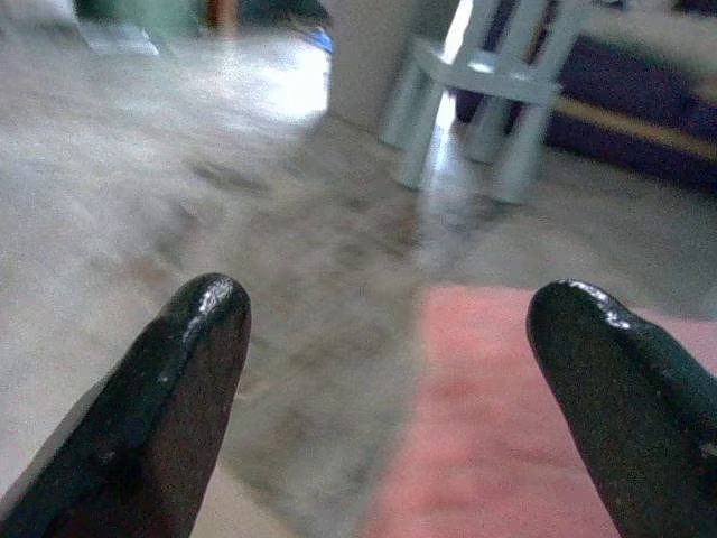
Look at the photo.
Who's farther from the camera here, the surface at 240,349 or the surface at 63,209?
the surface at 63,209
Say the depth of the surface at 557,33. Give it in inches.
around 34.9 inches
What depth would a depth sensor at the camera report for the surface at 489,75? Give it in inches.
around 35.5 inches
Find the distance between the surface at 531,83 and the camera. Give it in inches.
around 36.1 inches
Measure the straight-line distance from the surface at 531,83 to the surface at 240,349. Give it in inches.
around 38.5 inches
